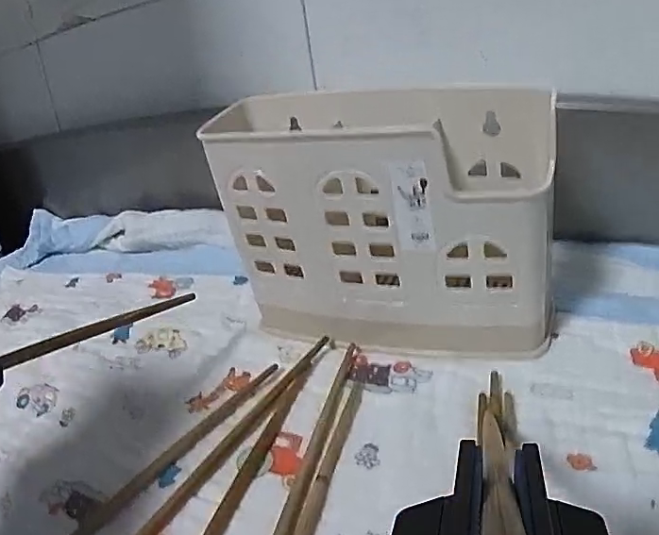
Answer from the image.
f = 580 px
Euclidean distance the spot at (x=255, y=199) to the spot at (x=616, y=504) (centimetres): 24.9
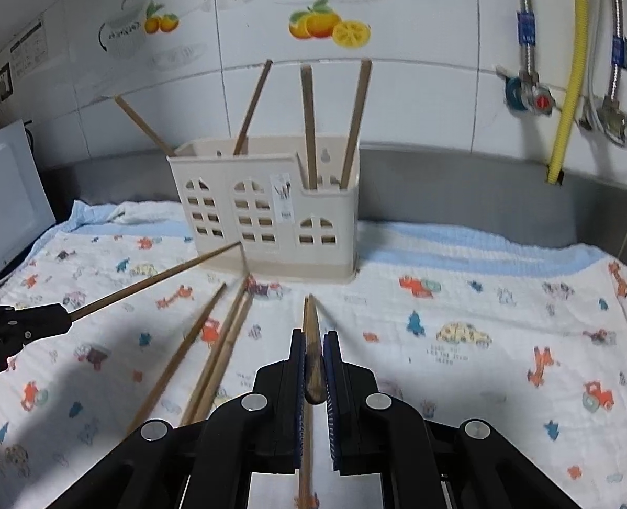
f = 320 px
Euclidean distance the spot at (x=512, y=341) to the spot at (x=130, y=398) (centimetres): 35.6
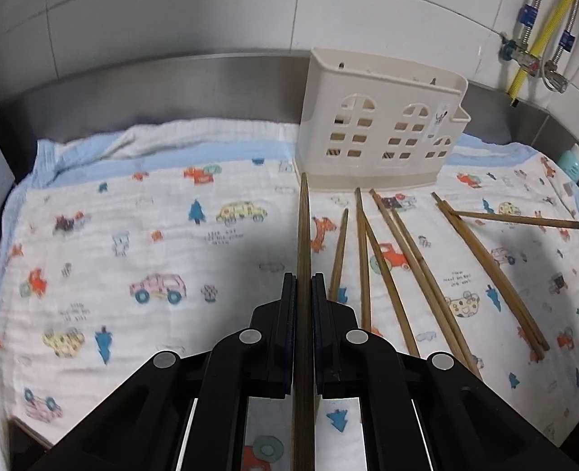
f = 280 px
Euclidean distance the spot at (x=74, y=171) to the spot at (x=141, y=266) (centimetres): 20.0
